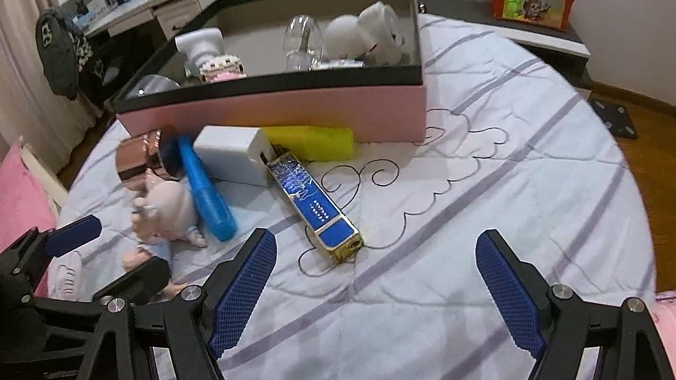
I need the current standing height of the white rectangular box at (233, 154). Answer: About 0.036m
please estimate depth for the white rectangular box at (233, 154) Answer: About 0.165m
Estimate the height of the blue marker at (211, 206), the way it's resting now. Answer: About 0.023m
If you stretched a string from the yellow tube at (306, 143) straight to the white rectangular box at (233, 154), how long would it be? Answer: About 0.048m
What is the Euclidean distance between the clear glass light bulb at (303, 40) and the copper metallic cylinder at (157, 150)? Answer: About 0.158m
